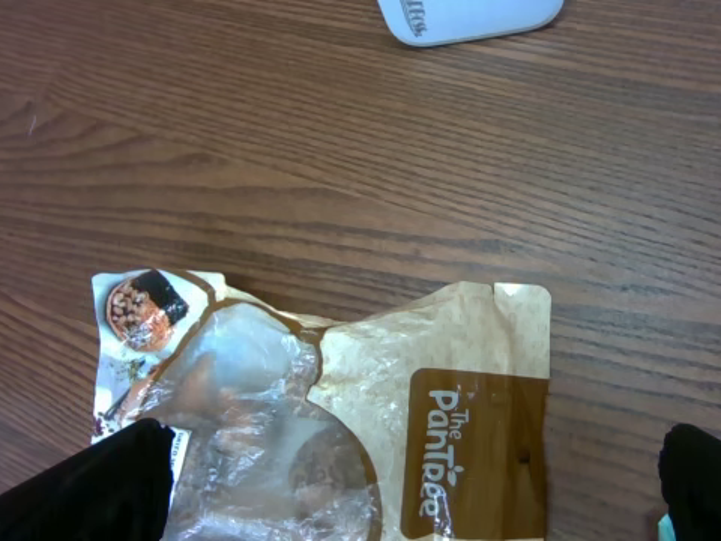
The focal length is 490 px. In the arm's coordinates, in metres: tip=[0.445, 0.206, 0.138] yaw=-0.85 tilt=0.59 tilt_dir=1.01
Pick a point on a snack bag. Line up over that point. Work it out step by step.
Snack bag: pixel (391, 453)
Spot straight below the gripper: (481, 385)
Gap right in the picture ≈ -0.037 m
Gap up in the picture ≈ -0.026 m
Picture right, in the arm's axes = (cos(yaw), sin(yaw)) = (cos(-0.85), sin(-0.85)) = (0.660, -0.751)
Picture up, in the arm's axes = (-sin(yaw), cos(yaw)) = (0.751, 0.660)
Move = gap right * picture right + gap up * picture up = -0.037 * (0.660, -0.751) + (-0.026) * (0.751, 0.660) = (-0.044, 0.011) m
Goal = tip + move = (0.445, 0.206) + (-0.044, 0.011) = (0.401, 0.217) m
Distance to move = sqrt((-0.044)^2 + 0.011^2) = 0.045 m
Lined up before the move (within 0.02 m)? 0.045 >= 0.02, so no
